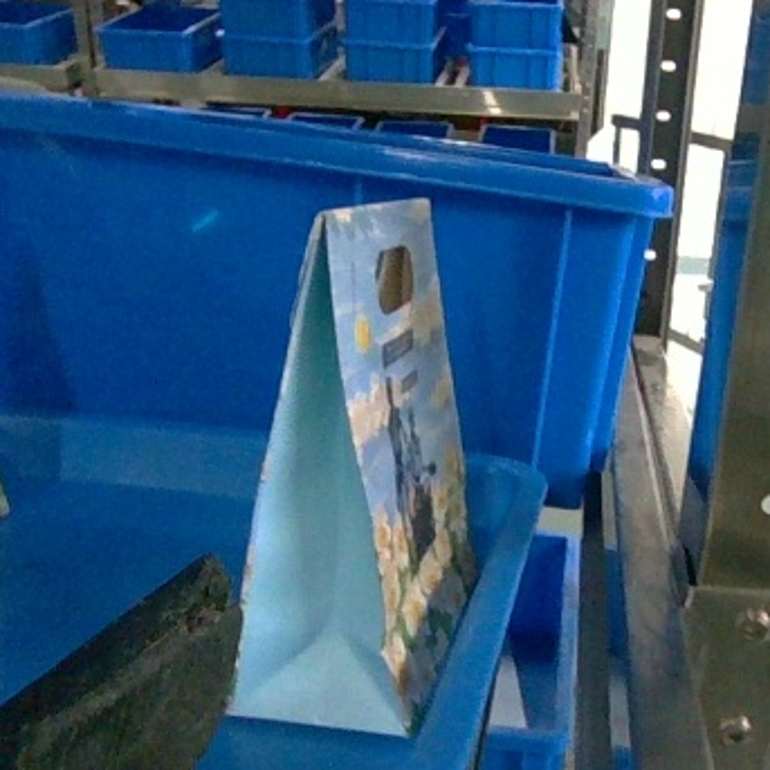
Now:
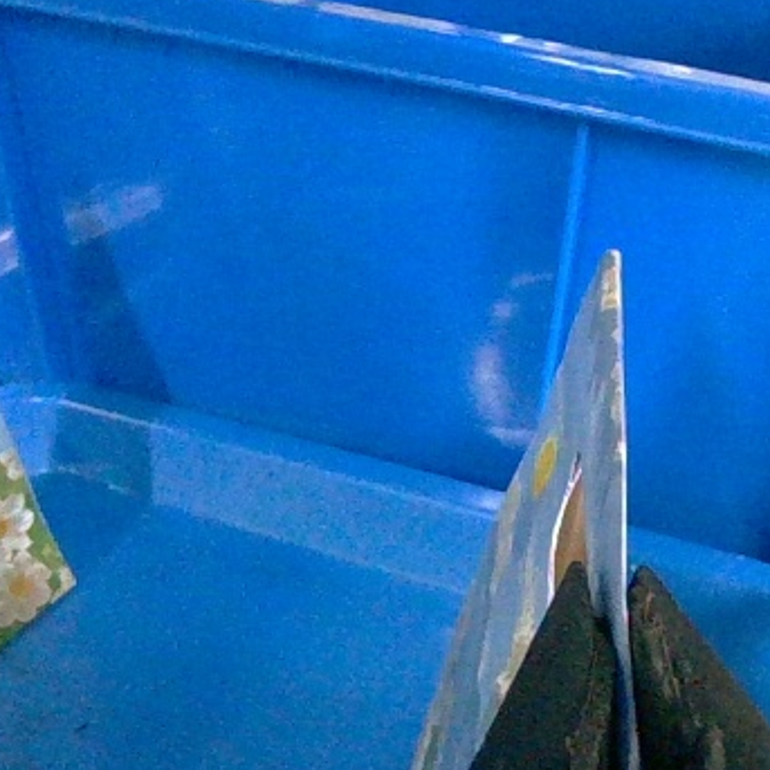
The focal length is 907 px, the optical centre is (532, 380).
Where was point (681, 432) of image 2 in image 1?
hidden
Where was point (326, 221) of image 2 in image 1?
[200, 256]
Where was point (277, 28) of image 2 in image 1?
[174, 135]
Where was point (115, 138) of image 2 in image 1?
[58, 212]
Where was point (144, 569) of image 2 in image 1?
[59, 506]
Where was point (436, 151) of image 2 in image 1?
[270, 204]
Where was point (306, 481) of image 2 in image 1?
[180, 445]
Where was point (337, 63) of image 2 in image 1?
[211, 153]
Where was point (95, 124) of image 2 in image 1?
[44, 205]
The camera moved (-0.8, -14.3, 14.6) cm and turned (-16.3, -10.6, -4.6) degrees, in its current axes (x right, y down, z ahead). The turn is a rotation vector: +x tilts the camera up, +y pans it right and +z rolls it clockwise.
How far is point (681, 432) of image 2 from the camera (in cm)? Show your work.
In image 1: hidden, so can't triangulate
Depth by eye ≈ 27.7 cm
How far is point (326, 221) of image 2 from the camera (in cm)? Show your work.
In image 1: (200, 256)
Lens distortion: small
With the camera's turn undone = (200, 256) rotated by (16.3, 10.6, 4.6) degrees = (383, -34)
Disparity in y = -34 − 221 = -255 px
Pixels from centre = -34 − 380 = -414 px
Depth = (focal length × move down − pixels from centre × move ahead) / disparity = (907 × (-14.3) − (-414) × 14.6) / (-255) = (-12970.1 − (-6044.4)) / (-255) = -6925.7 / (-255) = 27.2 cm
